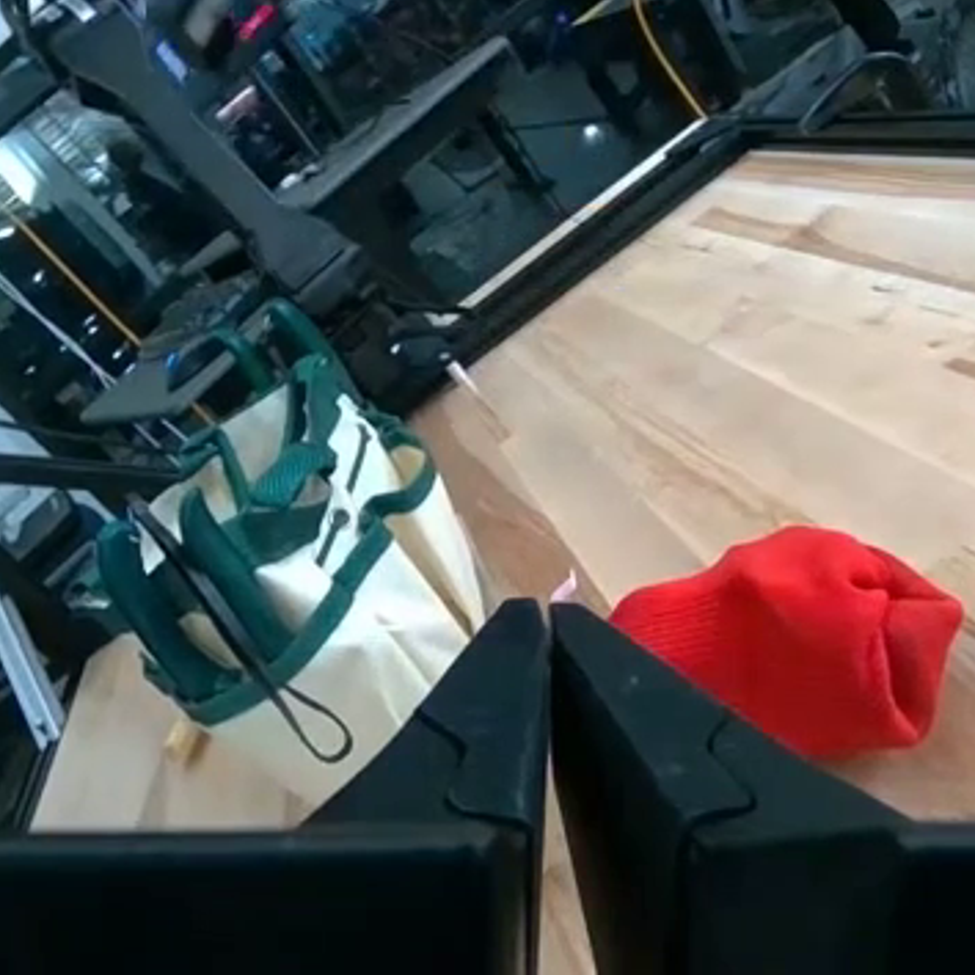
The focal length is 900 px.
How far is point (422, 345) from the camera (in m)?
0.767
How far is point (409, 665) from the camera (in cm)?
33.6
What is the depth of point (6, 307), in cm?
353.3
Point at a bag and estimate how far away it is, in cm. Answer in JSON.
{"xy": [293, 588], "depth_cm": 32.0}
